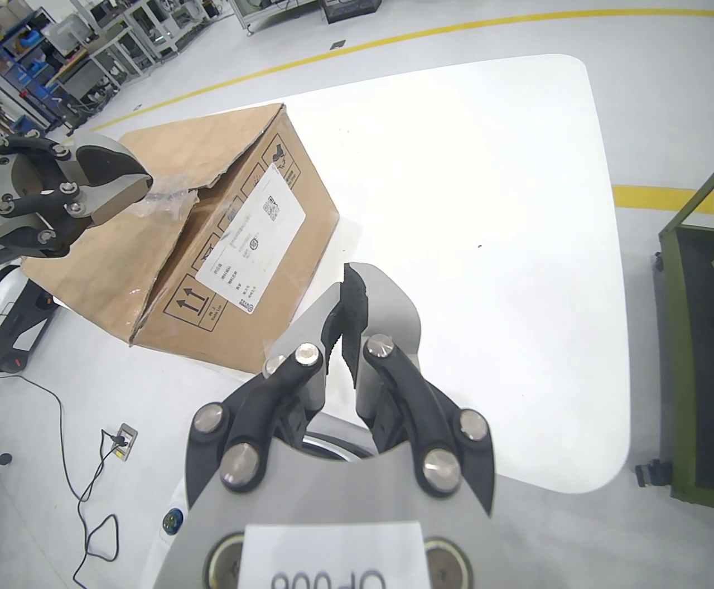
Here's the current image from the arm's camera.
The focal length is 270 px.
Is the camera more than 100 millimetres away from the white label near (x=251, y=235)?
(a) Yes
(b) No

a

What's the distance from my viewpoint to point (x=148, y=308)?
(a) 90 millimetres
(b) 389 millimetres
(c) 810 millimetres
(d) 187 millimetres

d

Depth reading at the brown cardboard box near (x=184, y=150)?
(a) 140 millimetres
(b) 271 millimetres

b

